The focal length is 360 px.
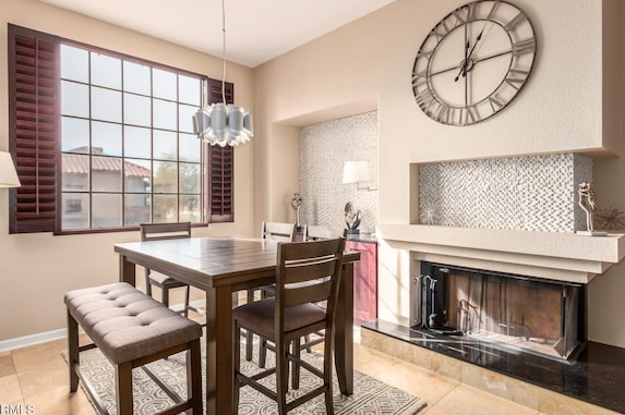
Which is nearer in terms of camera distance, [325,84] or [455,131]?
[455,131]

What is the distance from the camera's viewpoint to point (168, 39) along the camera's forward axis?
3.71 meters

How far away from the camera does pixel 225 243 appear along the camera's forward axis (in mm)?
2692

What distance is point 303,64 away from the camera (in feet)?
12.7

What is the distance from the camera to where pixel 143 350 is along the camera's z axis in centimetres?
154

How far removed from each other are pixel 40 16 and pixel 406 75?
313 cm

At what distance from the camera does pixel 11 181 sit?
2.51 meters

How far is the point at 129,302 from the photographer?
201 cm

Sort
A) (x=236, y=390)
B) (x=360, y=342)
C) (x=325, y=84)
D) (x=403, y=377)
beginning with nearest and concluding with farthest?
(x=236, y=390) < (x=403, y=377) < (x=360, y=342) < (x=325, y=84)

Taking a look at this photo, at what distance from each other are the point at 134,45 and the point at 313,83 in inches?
72.4

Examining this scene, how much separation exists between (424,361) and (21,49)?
13.0 feet

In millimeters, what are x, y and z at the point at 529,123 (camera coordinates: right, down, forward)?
(1387, -539, 2304)

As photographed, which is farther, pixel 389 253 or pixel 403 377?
pixel 389 253

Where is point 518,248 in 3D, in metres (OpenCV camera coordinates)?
(1.31, 0.26, 2.31)

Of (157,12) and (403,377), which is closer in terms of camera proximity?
(403,377)

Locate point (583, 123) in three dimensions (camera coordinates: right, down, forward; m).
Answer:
(1.57, -0.49, 2.10)

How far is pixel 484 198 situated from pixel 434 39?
129 cm

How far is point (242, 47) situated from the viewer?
3929 millimetres

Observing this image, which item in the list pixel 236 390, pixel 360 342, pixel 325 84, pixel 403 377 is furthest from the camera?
pixel 325 84

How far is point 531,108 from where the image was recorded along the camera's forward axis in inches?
90.4

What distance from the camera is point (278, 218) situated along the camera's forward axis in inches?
172

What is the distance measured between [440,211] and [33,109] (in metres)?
3.47

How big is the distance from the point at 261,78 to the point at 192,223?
199cm
